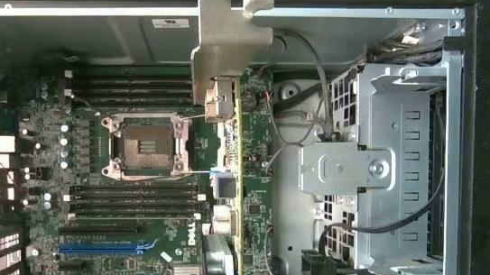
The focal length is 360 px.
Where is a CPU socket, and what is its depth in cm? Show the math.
Location: (146, 140)
Opposite edges: (109, 146), (185, 146)
Size in pixels = 185 - 109 = 76 px
True size ≈ 8.6 cm
Distance = focal length × true size / size in pixels = 360 × 8.6 / 76 = 40.7 cm
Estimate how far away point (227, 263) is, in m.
0.14
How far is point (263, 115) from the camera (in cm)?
40.8
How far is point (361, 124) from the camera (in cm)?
33.3
